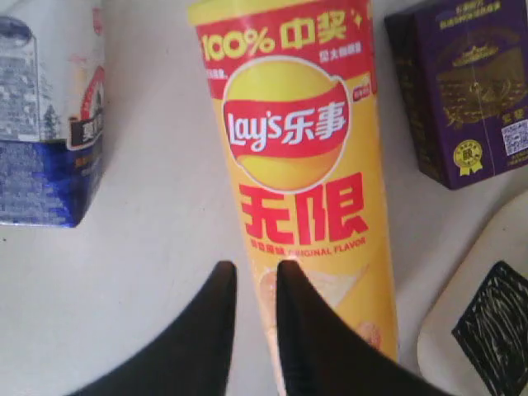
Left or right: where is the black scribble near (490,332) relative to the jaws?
Easy: right.
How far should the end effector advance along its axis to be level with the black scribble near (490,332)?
About 6.1 cm.
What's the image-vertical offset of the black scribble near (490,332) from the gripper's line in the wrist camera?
Target offset 6.9 cm down.
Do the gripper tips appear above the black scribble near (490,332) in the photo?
Yes.
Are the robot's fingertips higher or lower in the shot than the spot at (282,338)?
The robot's fingertips are higher in the shot.
